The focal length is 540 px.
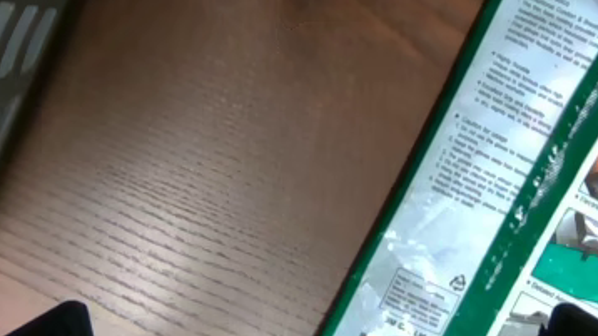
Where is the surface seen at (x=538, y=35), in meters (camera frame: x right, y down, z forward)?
(0.113, -0.062, 0.248)

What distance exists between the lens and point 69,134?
0.852ft

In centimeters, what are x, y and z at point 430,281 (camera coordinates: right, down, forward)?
(6.5, 5.6, 26.8)

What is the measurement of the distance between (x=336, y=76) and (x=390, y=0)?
0.04 meters

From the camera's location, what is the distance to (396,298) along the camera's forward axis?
0.27 m

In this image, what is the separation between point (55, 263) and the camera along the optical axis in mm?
271

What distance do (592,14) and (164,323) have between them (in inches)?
10.08

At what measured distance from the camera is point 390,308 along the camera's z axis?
0.889 ft

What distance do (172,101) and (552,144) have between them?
0.18 m

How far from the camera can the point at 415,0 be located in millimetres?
254

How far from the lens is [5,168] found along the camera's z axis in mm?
262

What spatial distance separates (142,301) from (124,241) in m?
0.03

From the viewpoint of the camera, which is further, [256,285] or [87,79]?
[256,285]

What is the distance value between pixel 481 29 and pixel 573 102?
5.6cm

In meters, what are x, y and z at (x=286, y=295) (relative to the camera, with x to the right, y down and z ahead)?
(-0.006, 0.064, 0.279)

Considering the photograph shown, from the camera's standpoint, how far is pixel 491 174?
0.850 feet

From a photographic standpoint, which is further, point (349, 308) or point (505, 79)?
point (349, 308)

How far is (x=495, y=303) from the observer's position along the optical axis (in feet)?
0.88

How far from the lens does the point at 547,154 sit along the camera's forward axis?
25.6 centimetres

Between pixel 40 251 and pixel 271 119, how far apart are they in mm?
130
